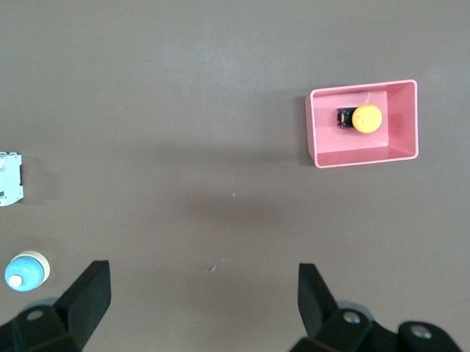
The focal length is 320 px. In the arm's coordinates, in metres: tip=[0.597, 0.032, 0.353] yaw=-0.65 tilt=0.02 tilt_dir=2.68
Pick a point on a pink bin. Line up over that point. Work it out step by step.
Pink bin: at (401, 132)
Spot straight below the gripper: (224, 164)
Error right in the picture ~ 0.265 m
Error up in the picture ~ 0.052 m
Picture right, in the arm's axes = (cos(yaw), sin(yaw)) = (cos(-0.65), sin(-0.65)) = (0.796, -0.605)
Picture up, in the arm's axes = (-sin(yaw), cos(yaw)) = (0.605, 0.796)
Move = error right * picture right + error up * picture up = 0.265 * (0.796, -0.605) + 0.052 * (0.605, 0.796) = (0.242, -0.119) m
Target = tip + move = (0.597, 0.032) + (0.242, -0.119) = (0.839, -0.087) m
Length of the move = sqrt(0.242**2 + (-0.119)**2) = 0.270 m
Lined up before moving (within 0.02 m)? 0.270 >= 0.02, so no
